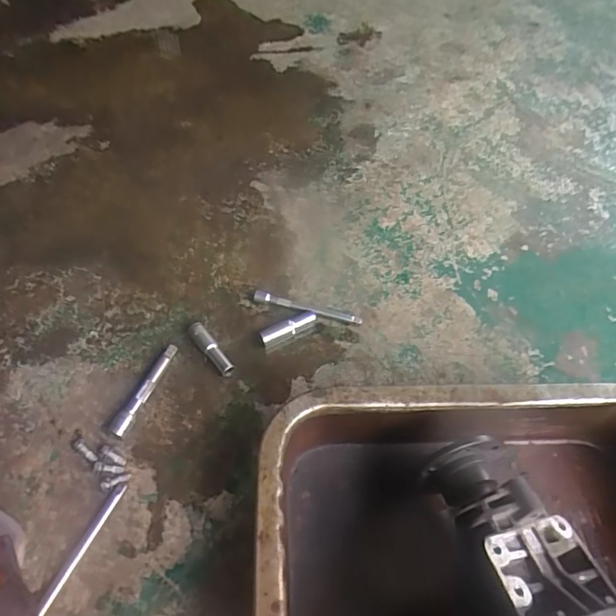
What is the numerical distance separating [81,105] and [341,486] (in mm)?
837

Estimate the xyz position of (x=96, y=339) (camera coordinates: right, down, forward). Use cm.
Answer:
(-27.7, 4.1, 60.4)

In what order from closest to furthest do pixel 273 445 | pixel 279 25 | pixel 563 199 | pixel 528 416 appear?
pixel 273 445 < pixel 528 416 < pixel 563 199 < pixel 279 25

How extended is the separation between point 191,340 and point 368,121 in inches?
22.69

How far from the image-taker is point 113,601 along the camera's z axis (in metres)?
0.433

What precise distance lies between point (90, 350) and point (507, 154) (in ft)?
2.586

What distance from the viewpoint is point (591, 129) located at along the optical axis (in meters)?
0.927

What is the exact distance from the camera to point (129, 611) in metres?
0.430

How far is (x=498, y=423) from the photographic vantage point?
0.500 m

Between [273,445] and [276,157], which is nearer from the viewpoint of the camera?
[273,445]

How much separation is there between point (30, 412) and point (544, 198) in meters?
0.842

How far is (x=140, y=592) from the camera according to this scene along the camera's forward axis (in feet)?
1.437

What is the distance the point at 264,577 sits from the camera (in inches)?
14.31

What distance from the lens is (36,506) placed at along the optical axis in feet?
1.562

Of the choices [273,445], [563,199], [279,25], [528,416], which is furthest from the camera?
[279,25]

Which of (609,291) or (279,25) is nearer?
(609,291)

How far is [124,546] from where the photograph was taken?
460 millimetres

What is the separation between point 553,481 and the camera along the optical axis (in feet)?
1.695

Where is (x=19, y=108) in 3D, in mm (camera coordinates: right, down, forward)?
(-534, -369, 851)

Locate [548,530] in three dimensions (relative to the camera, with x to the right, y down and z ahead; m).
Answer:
(0.209, 0.193, 0.398)

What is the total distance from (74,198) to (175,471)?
49.9 cm

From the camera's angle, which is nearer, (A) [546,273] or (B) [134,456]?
(B) [134,456]

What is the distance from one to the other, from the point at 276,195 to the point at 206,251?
167 millimetres
